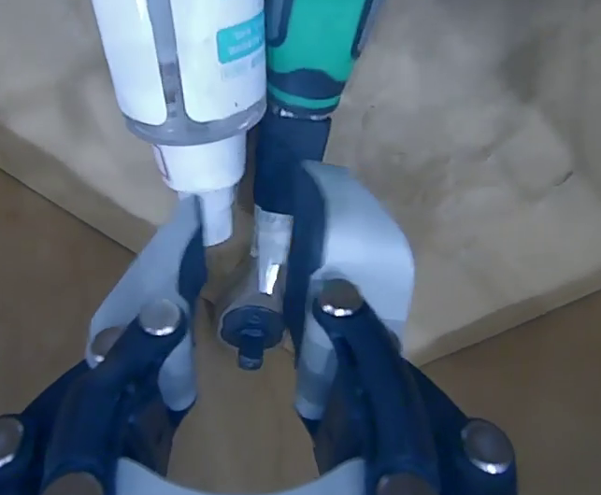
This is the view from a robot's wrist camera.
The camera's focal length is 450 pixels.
front-most of point column 375, row 436, point column 475, row 277 = Point column 375, row 436
point column 37, row 21 compared to point column 586, row 433, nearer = Point column 37, row 21
depth to point column 463, row 105 = 13.9 centimetres
point column 236, row 275 depth estimate = 19.2 centimetres
point column 101, row 296 depth (from camera) = 17.2 centimetres
distance from point column 586, row 433 to point column 375, row 436 = 13.6 centimetres
